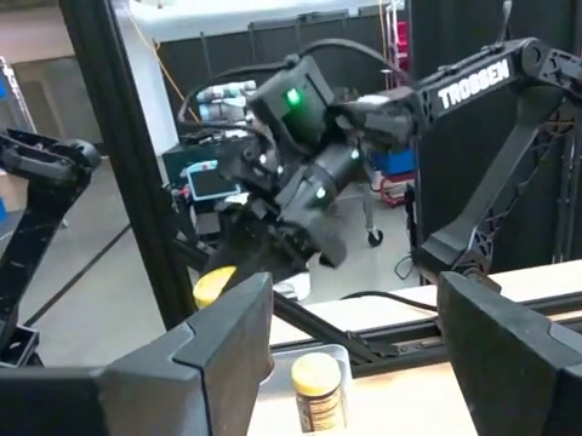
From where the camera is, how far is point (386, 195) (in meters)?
3.216

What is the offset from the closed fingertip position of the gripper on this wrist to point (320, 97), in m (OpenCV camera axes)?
(0.011, -0.134, 0.265)

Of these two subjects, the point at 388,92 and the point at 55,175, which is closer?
the point at 388,92

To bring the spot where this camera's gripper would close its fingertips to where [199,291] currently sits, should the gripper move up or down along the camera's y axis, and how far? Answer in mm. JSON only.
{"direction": "down", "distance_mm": 45}

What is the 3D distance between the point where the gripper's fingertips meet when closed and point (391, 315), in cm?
53.2

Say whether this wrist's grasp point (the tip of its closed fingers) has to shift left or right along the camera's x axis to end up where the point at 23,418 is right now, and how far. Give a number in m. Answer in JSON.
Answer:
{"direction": "left", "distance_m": 0.043}

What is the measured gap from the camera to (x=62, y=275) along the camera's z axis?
3.025m

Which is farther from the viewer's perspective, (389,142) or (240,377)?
(389,142)

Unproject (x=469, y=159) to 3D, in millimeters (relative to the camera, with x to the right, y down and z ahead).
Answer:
(608, -200, 1293)

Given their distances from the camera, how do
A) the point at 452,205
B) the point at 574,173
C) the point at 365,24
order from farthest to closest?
the point at 365,24 > the point at 452,205 > the point at 574,173

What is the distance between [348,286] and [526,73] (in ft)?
6.458

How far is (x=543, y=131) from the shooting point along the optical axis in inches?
18.04

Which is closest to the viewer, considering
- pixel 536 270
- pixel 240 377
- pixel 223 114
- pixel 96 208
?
pixel 240 377

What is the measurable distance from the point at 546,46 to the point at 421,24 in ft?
3.069

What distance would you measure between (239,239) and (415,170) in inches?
48.46

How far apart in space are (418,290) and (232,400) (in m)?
0.624

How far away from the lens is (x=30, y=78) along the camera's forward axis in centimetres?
419.5

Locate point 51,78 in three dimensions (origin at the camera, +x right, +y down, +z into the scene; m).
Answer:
(-2.471, -1.449, 4.208)

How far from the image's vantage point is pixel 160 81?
13.312 ft

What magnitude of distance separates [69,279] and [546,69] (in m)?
3.230

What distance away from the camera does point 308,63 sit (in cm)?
36.4

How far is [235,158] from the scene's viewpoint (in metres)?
0.339

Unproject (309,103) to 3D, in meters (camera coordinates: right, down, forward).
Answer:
(0.018, -0.107, 0.366)

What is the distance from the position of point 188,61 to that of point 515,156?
3856mm

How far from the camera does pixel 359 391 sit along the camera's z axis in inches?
19.20

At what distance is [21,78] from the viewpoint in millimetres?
4178
